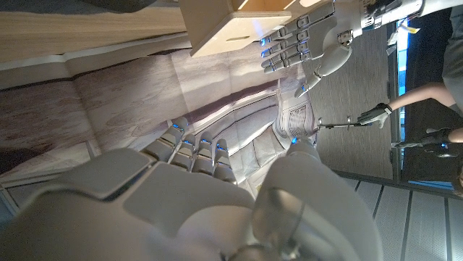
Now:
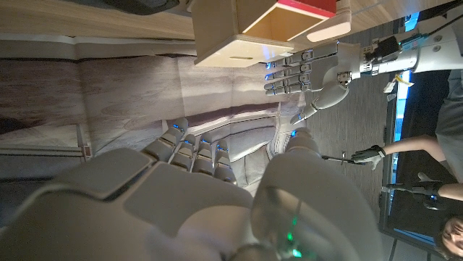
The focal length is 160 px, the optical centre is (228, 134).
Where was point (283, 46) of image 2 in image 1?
[280, 15]
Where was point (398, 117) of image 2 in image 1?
[401, 69]
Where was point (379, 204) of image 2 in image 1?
[390, 160]
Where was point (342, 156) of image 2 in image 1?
[347, 120]
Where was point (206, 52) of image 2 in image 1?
[202, 39]
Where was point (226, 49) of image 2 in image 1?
[223, 31]
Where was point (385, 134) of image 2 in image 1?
[389, 90]
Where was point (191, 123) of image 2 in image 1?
[195, 118]
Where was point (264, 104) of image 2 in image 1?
[263, 84]
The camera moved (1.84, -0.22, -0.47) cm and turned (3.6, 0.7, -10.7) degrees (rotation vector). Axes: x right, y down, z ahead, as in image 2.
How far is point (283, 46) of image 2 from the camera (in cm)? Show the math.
Match in image 1: (280, 15)
Lens distortion: small, but non-square pixels can throw off triangulation
Depth by eye ≈ 29.3 cm
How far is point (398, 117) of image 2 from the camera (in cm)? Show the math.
Match in image 1: (401, 69)
Lens distortion: small, but non-square pixels can throw off triangulation
Depth by eye ≈ 146.2 cm
